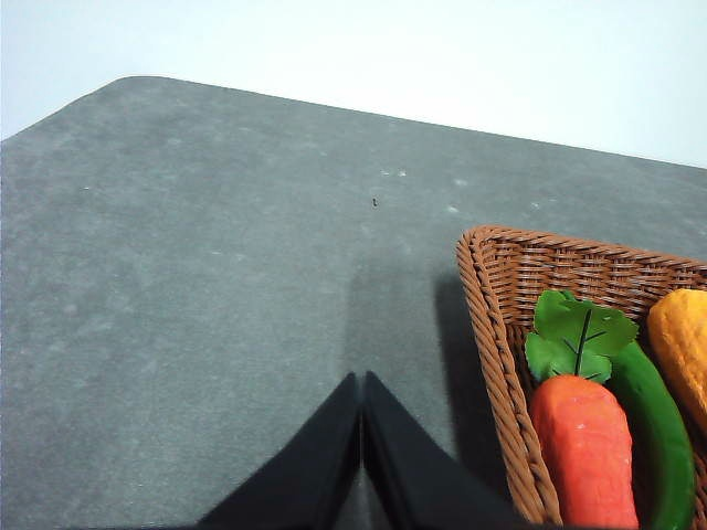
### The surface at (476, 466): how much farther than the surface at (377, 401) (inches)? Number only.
5.7

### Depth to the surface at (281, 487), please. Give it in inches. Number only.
3.0

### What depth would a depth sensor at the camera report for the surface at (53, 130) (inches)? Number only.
19.6

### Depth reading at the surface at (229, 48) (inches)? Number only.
27.2

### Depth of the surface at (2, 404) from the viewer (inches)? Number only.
9.4

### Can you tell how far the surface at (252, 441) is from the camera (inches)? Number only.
9.7

